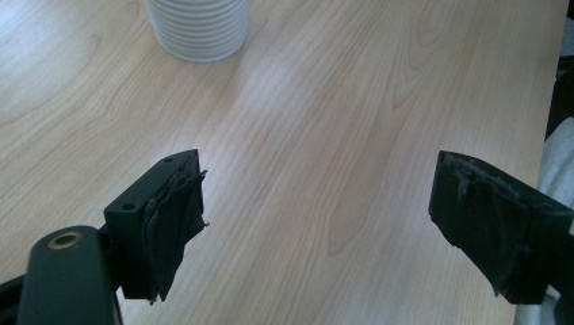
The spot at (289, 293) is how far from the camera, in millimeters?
~172 mm

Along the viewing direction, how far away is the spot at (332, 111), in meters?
~0.221 m

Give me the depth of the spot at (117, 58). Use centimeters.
~21.1 cm

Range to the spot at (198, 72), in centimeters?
~21.6 cm

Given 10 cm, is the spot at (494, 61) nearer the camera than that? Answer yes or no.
No

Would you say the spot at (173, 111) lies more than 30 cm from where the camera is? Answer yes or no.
No

